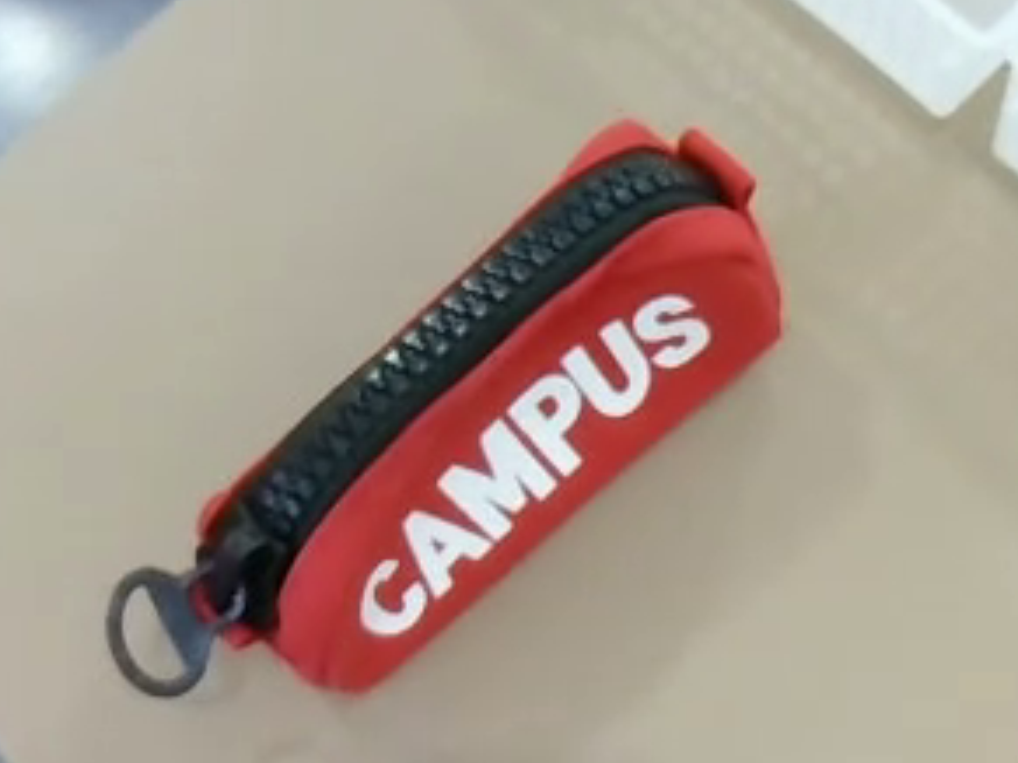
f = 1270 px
Please, the length of the red pouch at (624,299)?
[A] 443 mm
[B] 210 mm
B
Length of the straight line joining the red pouch at (624,299) and the black zip at (631,187)?
[A] 35 mm
[B] 22 mm
[C] 14 mm
[D] 9 mm
A
